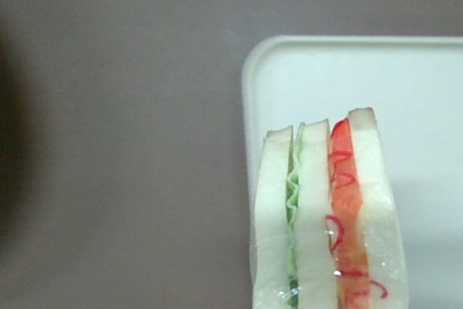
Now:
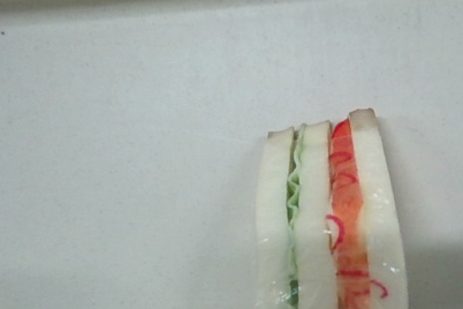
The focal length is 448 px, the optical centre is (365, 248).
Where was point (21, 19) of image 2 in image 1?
[336, 53]
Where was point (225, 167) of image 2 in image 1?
[432, 145]
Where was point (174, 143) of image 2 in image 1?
[407, 129]
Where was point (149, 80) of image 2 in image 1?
[399, 92]
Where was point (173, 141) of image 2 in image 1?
[406, 127]
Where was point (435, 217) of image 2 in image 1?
out of view
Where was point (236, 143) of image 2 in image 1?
[440, 132]
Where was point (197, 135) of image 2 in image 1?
[420, 125]
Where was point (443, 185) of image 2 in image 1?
out of view
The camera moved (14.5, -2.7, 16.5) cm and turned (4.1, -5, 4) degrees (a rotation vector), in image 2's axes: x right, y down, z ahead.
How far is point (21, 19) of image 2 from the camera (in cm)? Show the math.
In image 1: (336, 53)
Lens distortion: small
Corrected for the turn = (336, 53) rotated by (-4.1, 5, -4) degrees = (363, 92)
Shift in x = 363 - 21 = 342 px
Pixels from centre = 363 - 365 = -2 px
Depth = (focal length · move right - pixels from centre · move ahead) / shift = (448 · 14.5 - (-2) · 16.5) / 342 = (6496 - (-33)) / 342 = 6529 / 342 = 19.1 cm
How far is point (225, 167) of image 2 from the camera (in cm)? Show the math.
In image 1: (432, 145)
Lens distortion: small
Corrected for the turn = (432, 145) rotated by (-4.1, 5, -4) degrees = (465, 171)
Shift in x = 465 - 225 = 240 px
Pixels from centre = 465 - 365 = 100 px
Depth = (focal length · move right - pixels from centre · move ahead) / shift = (448 · 14.5 - 100 · 16.5) / 240 = (6496 - 1650) / 240 = 4846 / 240 = 20.2 cm
